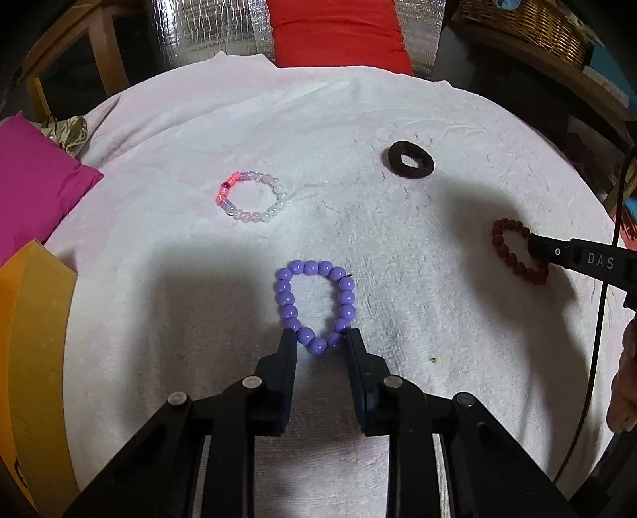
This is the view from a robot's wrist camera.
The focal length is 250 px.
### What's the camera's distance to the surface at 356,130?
About 8.9 inches from the camera.

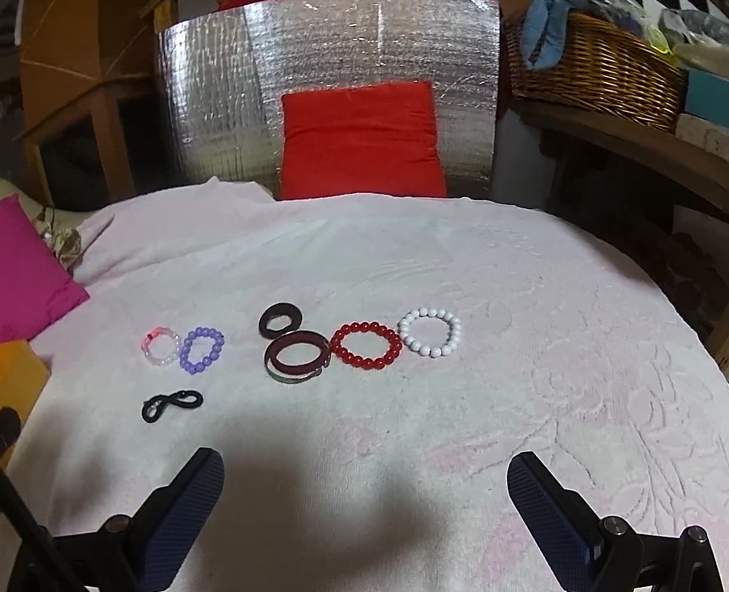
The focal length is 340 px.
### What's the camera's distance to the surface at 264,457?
About 8.7 inches from the camera.

